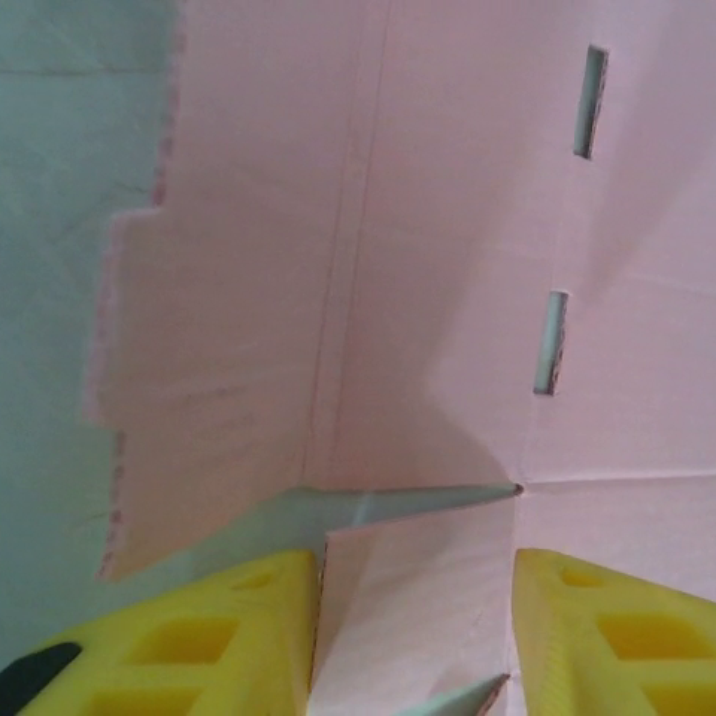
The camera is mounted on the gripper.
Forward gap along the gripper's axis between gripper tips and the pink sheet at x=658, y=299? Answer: around 5.2 cm
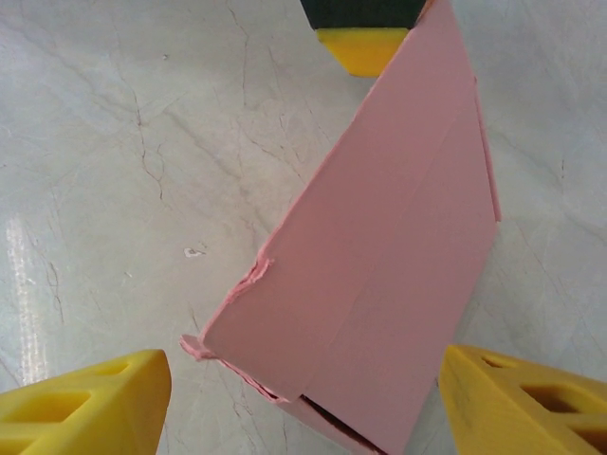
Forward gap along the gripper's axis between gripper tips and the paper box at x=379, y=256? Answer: around 4.6 cm
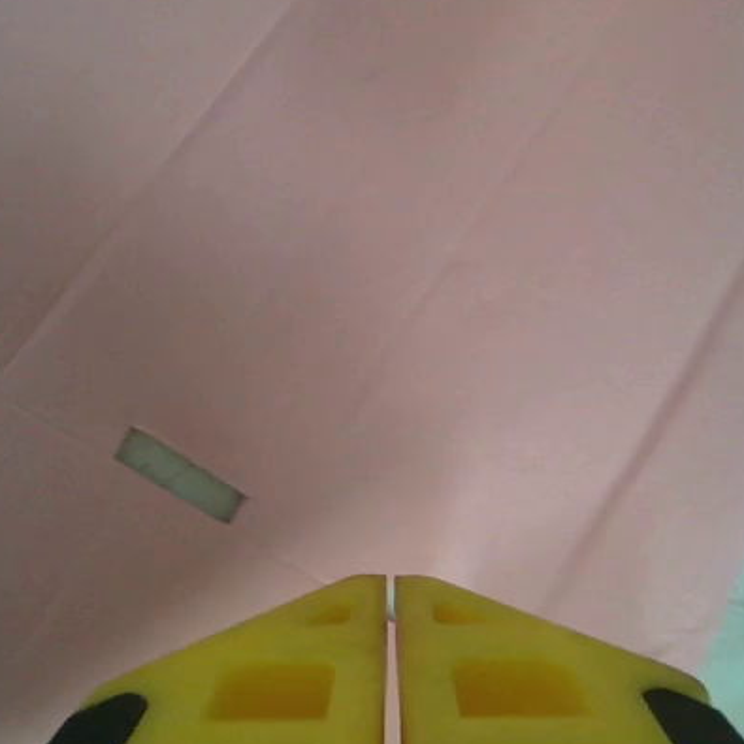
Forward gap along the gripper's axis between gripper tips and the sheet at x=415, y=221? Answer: around 4.5 cm
